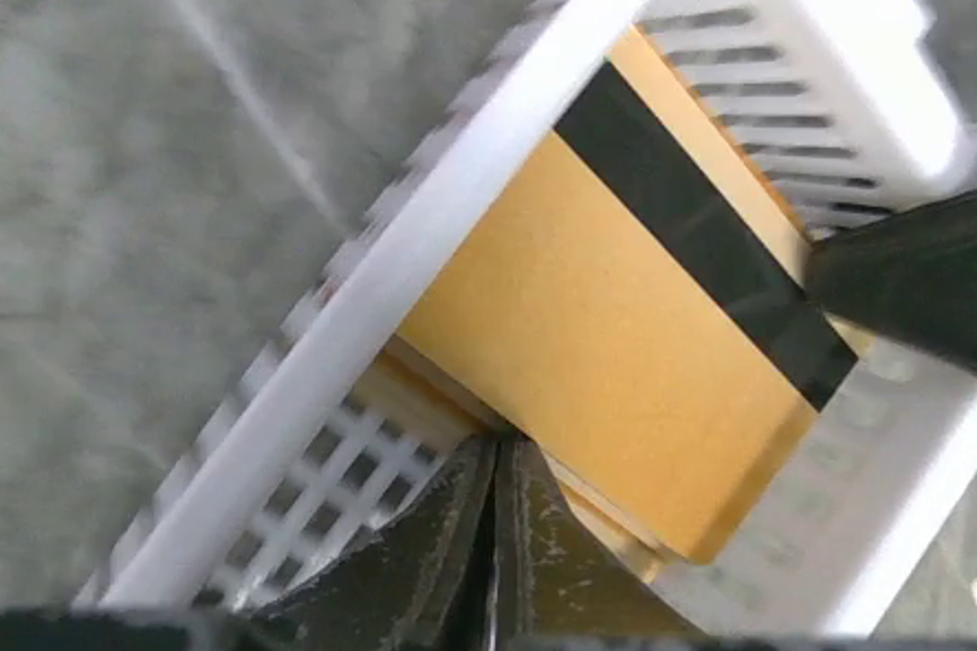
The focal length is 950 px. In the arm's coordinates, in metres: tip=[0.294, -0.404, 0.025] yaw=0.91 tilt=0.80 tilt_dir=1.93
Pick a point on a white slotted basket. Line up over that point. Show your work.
White slotted basket: pixel (777, 7)
Going straight down, the gripper lands at: (472, 434)
Offset right in the image ≈ 0.024 m
Offset up in the image ≈ 0.065 m
Image right, in the arm's axes = (cos(yaw), sin(yaw)) = (cos(0.91), sin(0.91)) = (0.614, 0.790)
Image up, in the arm's axes = (-sin(yaw), cos(yaw)) = (-0.790, 0.614)
Move = offset right * image right + offset up * image up = 0.024 * (0.614, 0.790) + 0.065 * (-0.790, 0.614) = (-0.037, 0.059) m
Goal = tip + move = (0.294, -0.404) + (-0.037, 0.059) = (0.257, -0.345) m
Distance to move = sqrt((-0.037)^2 + 0.059^2) = 0.070 m
Lined up already (within 0.02 m)? 0.070 >= 0.02, so no
